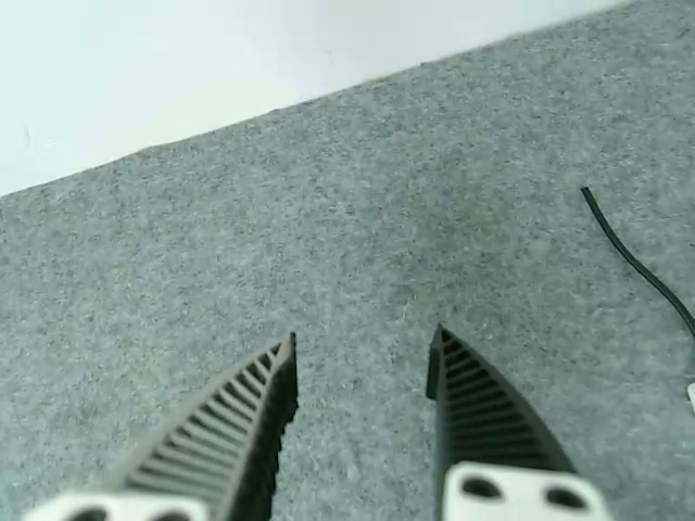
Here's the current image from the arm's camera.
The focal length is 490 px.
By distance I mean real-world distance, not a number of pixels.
From the spot at (636, 30) to the spot at (288, 308) it is 0.34 metres.
The camera sees the spot at (289, 181) at a depth of 0.37 metres.
The vector from the spot at (152, 271) to the spot at (261, 109) has a length of 0.15 metres.
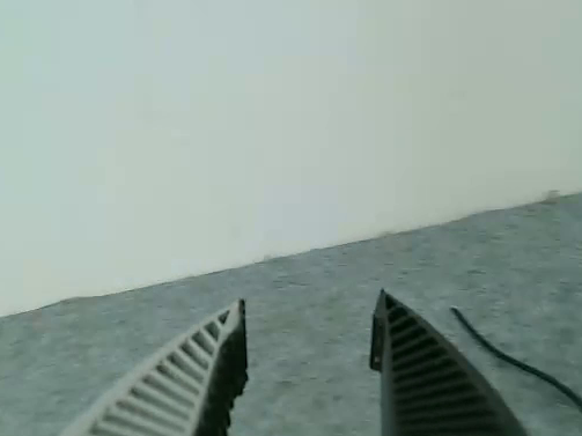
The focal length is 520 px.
From the spot at (26, 111) to the spot at (272, 250) it is 0.24 metres.
The camera sees the spot at (295, 304) at a depth of 0.43 metres.
The vector from the spot at (200, 310) to the spot at (10, 218) has a length of 0.17 metres.
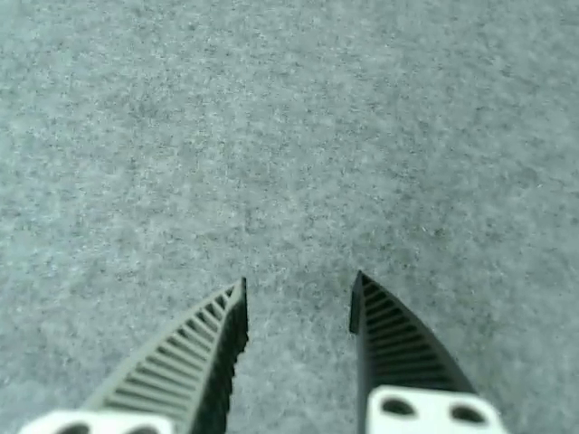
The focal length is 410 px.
From the spot at (28, 348) to the spot at (416, 371) it is 0.19 metres.
The camera sees the spot at (28, 348) at a depth of 0.20 metres.
The vector from the spot at (212, 302) to the spot at (536, 93) has a length of 0.24 metres.
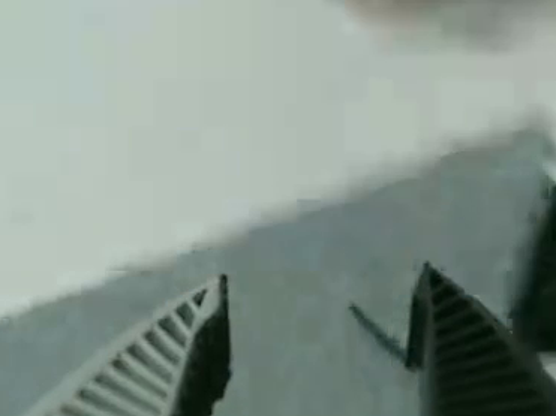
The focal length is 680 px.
From the spot at (254, 240) to the spot at (198, 157) it is 0.08 metres.
The camera sees the spot at (286, 400) at a depth of 0.35 metres.
The vector from the spot at (95, 168) to the spot at (286, 400) has a length of 0.23 metres.
